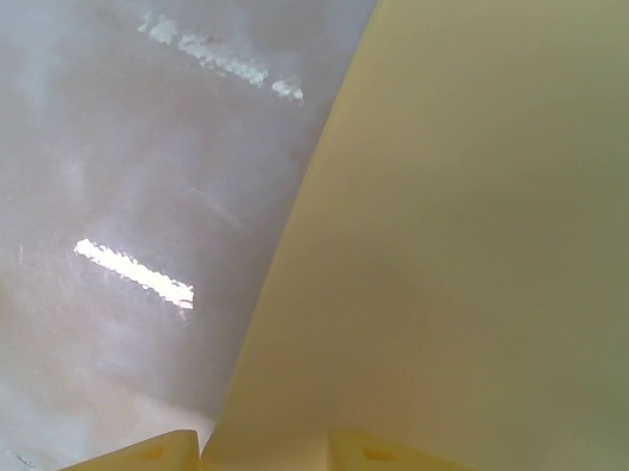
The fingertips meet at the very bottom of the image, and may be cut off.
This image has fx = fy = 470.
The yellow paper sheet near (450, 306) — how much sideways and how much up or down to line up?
Right 3.2 cm / up 3.2 cm.
